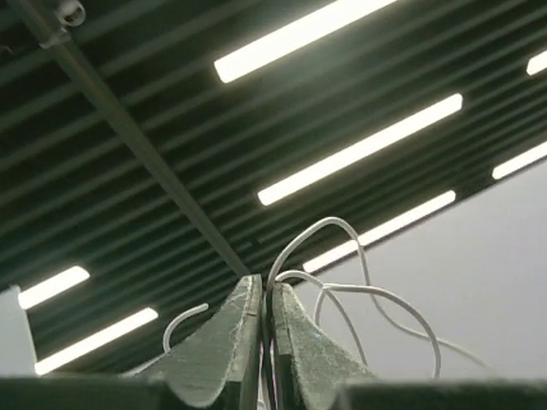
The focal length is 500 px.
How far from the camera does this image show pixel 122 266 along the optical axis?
262.8cm

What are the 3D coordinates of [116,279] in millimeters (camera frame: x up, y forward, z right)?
(-401, 2682, -844)

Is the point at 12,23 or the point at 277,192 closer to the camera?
the point at 12,23

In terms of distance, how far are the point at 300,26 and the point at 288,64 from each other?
182 mm

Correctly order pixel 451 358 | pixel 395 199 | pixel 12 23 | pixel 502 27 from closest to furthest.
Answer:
pixel 451 358 < pixel 12 23 < pixel 502 27 < pixel 395 199

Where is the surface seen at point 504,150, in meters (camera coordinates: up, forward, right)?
(0.352, 3.233, 1.484)

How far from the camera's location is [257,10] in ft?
5.97

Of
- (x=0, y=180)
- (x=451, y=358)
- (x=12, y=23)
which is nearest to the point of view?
(x=451, y=358)

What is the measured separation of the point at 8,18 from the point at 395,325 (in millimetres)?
1421

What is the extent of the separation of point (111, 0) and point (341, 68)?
985mm

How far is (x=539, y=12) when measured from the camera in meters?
2.35

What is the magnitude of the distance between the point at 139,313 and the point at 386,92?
1.92 meters

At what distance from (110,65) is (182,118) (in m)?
0.40

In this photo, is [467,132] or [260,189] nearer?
[260,189]

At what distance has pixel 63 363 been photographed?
311.1 centimetres

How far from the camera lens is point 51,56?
159.6 cm

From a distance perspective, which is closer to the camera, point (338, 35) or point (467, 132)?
point (338, 35)

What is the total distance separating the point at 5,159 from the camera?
1817 millimetres

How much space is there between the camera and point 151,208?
7.662 ft

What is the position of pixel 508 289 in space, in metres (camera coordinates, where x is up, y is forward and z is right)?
(-0.127, 0.746, 0.353)

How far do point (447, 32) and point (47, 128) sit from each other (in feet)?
5.57

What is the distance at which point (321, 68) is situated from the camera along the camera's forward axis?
2108mm

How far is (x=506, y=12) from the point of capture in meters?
2.31
